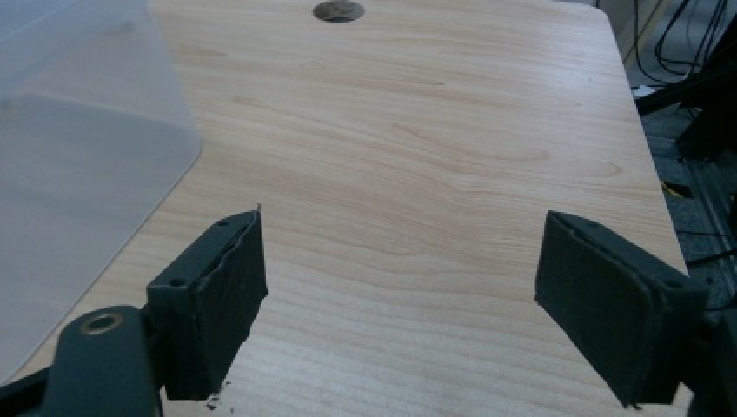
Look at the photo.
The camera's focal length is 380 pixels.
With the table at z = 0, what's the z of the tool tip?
About 6.7 centimeters
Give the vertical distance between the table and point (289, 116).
About 0.0 centimeters
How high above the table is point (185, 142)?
About 1.5 centimeters
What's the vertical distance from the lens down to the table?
About 15.8 centimeters
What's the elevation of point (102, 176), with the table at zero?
About 3.7 centimeters
